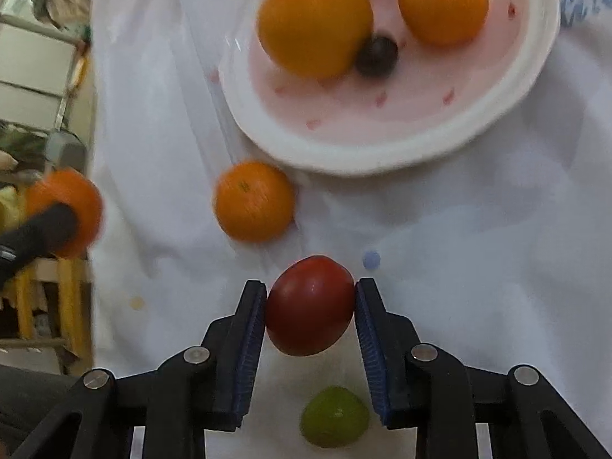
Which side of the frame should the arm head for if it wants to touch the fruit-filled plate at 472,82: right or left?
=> right
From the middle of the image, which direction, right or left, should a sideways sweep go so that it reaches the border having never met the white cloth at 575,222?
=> left
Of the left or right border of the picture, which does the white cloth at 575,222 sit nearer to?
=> right
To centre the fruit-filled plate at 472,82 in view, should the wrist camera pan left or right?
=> right
